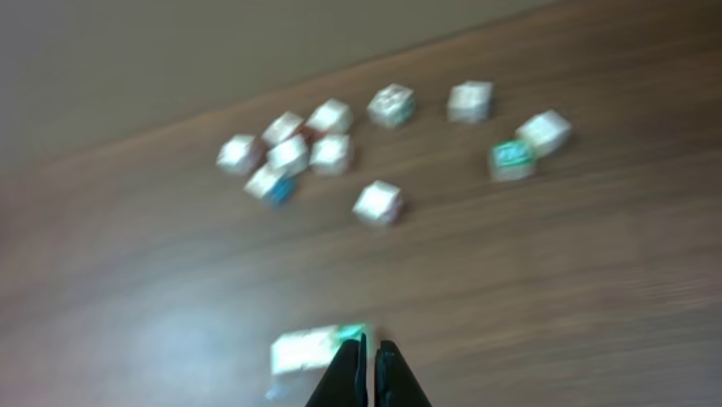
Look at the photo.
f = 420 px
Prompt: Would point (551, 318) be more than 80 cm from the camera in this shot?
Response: no

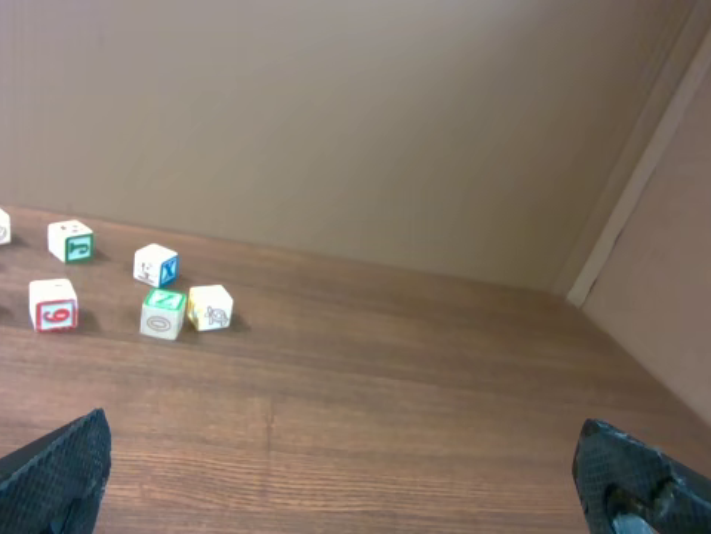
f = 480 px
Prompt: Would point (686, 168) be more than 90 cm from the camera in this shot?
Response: no

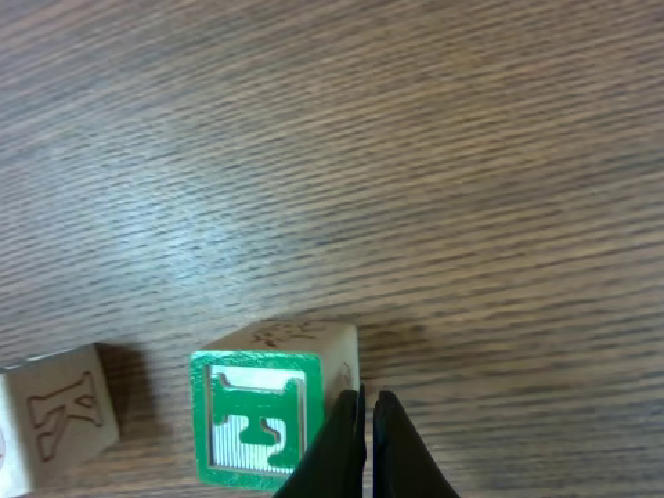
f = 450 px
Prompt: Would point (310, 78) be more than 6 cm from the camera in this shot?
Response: yes

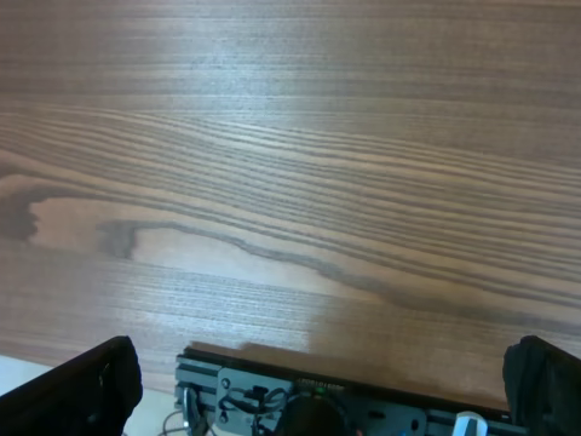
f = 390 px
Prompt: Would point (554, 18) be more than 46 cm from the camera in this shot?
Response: no

